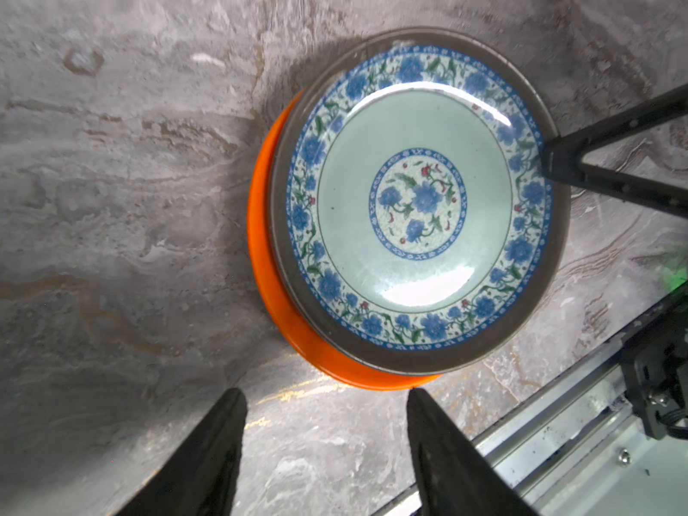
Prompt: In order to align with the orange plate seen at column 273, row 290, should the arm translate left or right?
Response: left

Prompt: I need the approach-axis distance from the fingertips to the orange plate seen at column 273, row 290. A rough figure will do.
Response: around 40 mm

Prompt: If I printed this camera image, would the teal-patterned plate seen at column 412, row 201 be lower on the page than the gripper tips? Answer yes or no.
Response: no

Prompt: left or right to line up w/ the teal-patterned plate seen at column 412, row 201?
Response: right

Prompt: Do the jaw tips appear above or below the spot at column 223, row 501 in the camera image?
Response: above

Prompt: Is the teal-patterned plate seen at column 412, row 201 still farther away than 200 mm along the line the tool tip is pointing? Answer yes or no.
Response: no

